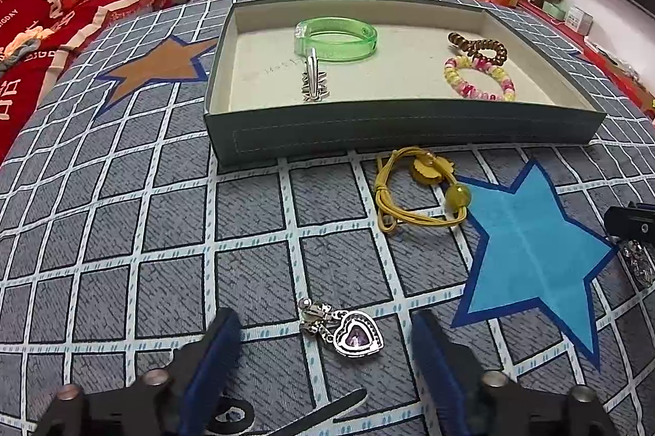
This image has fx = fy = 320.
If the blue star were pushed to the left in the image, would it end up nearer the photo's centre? yes
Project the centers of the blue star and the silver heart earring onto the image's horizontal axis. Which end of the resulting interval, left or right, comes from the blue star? right
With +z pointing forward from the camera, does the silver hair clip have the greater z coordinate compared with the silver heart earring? yes
